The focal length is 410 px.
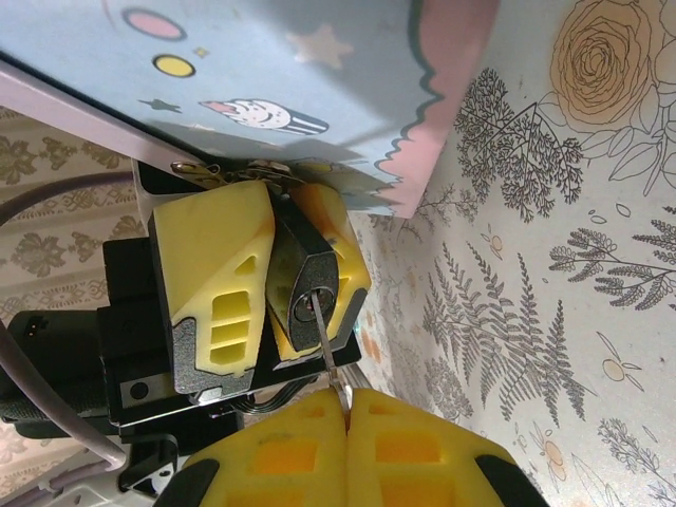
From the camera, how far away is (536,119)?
155 millimetres

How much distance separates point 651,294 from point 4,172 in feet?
2.49

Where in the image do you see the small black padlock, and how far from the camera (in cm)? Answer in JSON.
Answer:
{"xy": [304, 277], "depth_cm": 11.1}

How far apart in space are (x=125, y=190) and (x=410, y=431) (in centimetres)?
67.1

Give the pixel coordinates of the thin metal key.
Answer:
(330, 359)

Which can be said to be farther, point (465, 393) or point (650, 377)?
point (465, 393)

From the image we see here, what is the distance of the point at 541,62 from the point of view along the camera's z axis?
0.15 m

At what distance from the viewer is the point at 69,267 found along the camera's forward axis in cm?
63.2

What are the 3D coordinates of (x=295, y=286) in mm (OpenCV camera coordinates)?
(-13, 9, 114)

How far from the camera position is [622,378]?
0.14 m

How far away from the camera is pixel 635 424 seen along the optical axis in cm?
14.0

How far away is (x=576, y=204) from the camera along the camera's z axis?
145mm

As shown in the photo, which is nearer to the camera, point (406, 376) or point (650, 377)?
point (650, 377)

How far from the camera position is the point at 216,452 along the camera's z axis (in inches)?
2.59

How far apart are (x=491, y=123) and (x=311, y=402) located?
15.1 centimetres

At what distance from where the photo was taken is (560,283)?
16.1 cm

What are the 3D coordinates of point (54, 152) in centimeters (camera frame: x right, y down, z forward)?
(-42.3, -14.8, 60.2)

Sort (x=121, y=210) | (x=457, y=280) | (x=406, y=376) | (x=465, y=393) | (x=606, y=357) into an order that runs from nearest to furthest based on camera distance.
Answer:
(x=606, y=357), (x=457, y=280), (x=465, y=393), (x=406, y=376), (x=121, y=210)

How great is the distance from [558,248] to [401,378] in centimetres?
27.4
